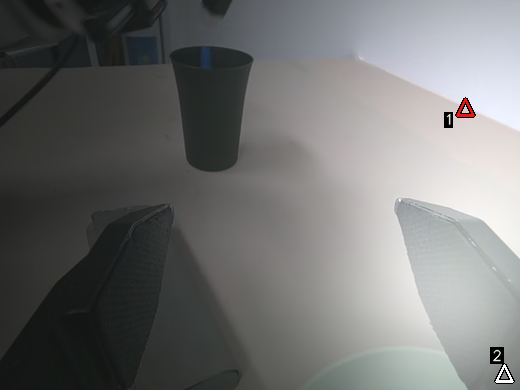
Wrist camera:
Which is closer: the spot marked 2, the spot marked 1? spot marked 2
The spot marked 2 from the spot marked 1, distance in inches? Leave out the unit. 25.8
